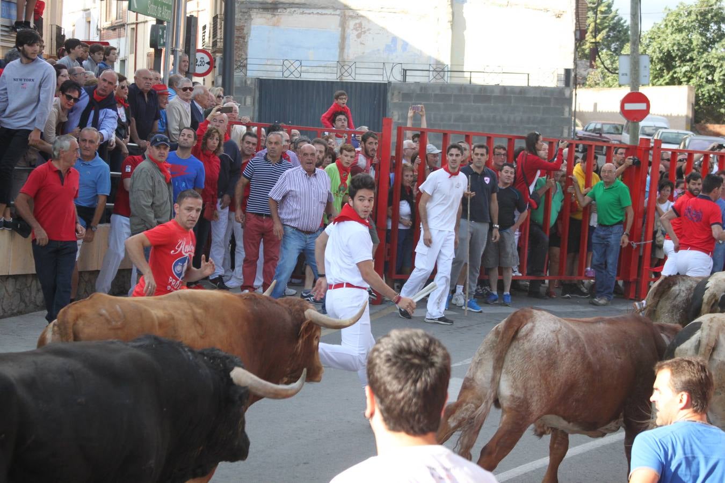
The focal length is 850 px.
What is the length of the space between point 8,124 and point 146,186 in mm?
1685

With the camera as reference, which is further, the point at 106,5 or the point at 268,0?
the point at 106,5

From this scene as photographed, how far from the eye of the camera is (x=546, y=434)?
670 cm

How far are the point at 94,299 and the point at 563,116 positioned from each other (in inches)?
1171

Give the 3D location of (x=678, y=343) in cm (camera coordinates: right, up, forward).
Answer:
(205, -66, 549)

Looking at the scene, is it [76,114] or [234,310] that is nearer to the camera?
[234,310]

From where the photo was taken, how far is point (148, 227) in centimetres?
945

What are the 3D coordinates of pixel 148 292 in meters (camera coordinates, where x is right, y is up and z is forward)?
(-1.45, -0.34, 5.73)

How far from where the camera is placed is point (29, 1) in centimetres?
1509

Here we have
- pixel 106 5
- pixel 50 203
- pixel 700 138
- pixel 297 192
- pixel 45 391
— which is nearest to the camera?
pixel 45 391

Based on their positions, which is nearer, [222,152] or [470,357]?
[470,357]

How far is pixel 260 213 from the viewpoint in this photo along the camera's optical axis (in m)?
10.7

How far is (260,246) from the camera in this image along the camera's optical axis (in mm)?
11258

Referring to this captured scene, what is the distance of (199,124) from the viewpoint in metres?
11.7

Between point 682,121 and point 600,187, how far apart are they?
32.9 m

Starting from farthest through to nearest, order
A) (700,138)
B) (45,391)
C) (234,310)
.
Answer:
(700,138)
(234,310)
(45,391)

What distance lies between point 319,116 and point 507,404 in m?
28.8

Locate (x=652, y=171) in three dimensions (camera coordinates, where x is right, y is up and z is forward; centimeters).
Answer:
(454, 110, 1328)

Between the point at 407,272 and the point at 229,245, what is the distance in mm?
2491

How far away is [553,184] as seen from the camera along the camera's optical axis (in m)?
12.5

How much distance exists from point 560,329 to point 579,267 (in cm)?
812

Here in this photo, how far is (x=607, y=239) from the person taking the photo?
12633mm

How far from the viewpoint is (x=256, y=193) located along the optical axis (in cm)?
1077
